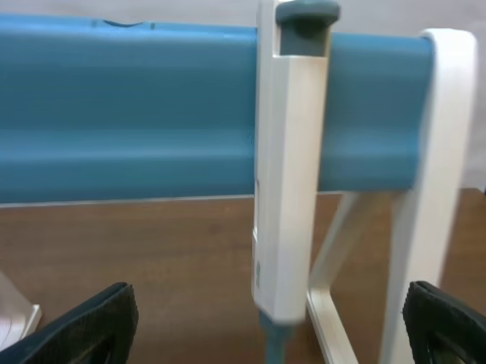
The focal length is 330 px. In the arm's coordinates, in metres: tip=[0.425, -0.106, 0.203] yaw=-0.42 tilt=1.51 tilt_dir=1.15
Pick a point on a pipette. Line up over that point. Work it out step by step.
Pipette: pixel (282, 182)
Going straight down, the gripper lands: below the picture
Gap right in the picture ≈ 0.004 m
Gap up in the picture ≈ 0.053 m
Picture right, in the arm's axes = (cos(yaw), sin(yaw)) = (cos(-0.42), sin(-0.42)) = (0.913, -0.408)
Picture up, in the arm's axes = (-sin(yaw), cos(yaw)) = (0.408, 0.913)
Move = gap right × picture right + gap up × picture up = 0.004 × (0.913, -0.408) + 0.053 × (0.408, 0.913) = (0.025, 0.047) m
New position = tip + move = (0.425, -0.106) + (0.025, 0.047) = (0.450, -0.059) m
Distance to move = √(0.025² + 0.047²) = 0.053 m
Already lined up (within 0.02 m)? 0.053 ≥ 0.02, so no
